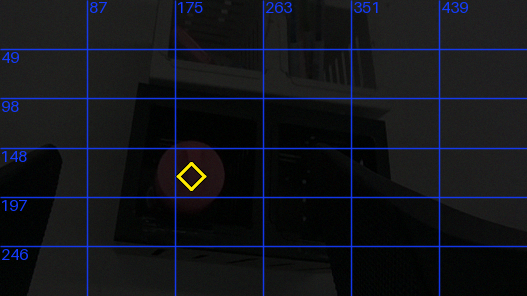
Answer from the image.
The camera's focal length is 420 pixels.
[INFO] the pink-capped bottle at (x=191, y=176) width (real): 42 mm
